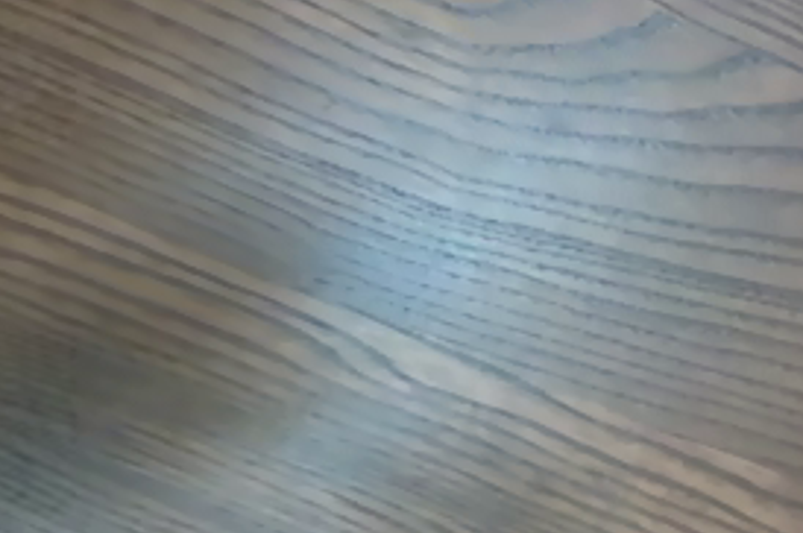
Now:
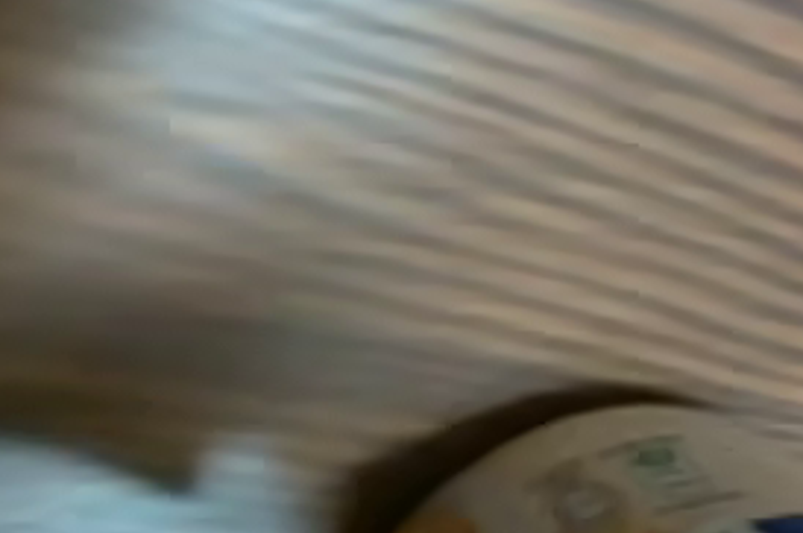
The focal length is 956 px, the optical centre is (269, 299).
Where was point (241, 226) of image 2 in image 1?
out of view
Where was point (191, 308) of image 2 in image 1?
out of view
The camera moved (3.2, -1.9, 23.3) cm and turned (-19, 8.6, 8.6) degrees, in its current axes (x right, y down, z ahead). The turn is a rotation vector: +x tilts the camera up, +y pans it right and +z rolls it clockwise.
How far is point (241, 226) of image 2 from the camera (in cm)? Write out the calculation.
In image 1: out of view, so can't triangulate
Depth by eye ~ 9.3 cm
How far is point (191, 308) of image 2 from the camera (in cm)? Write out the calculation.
In image 1: out of view, so can't triangulate
Depth by eye ~ 9.5 cm
